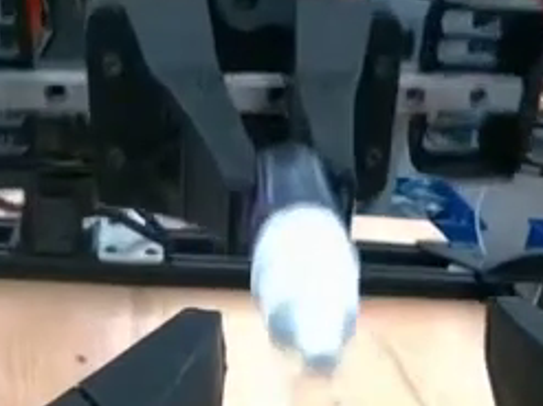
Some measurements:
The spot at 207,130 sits 15.6 centimetres from the camera.
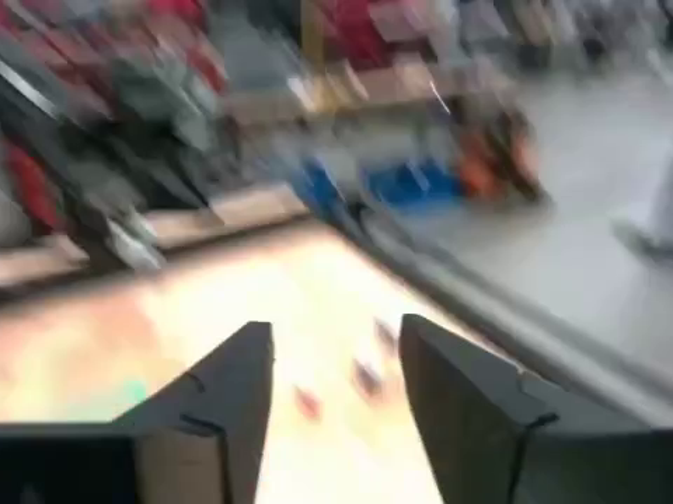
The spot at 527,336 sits 48.7 centimetres from the camera.
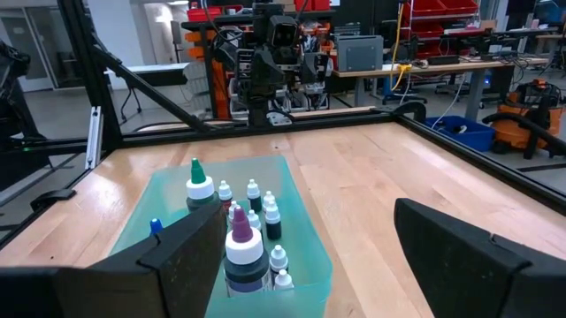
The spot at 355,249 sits 32.7 centimetres from the camera.
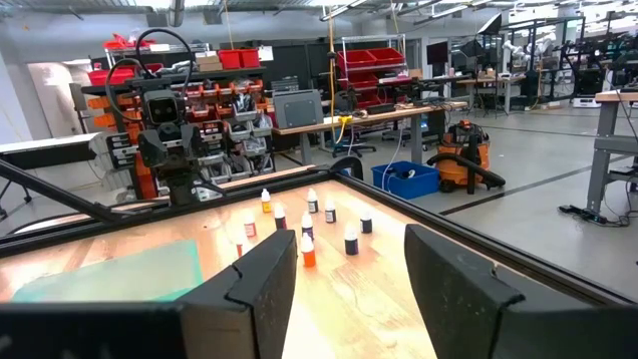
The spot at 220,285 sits 6.3 centimetres from the camera.
